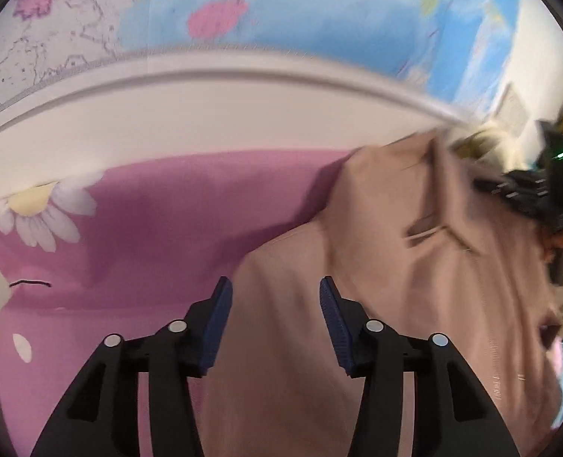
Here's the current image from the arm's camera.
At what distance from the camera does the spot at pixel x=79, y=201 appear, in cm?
Approximately 15.7 cm.

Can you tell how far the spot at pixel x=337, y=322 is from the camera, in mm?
The camera is 85 mm from the spot at pixel x=337, y=322.

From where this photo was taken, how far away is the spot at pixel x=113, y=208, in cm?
About 17.6 cm from the camera.

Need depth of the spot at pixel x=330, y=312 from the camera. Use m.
Maybe 0.096 m.

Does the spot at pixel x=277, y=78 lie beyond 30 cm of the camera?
No.

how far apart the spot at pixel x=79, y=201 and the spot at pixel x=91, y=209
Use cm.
Estimated: 1.6 cm.

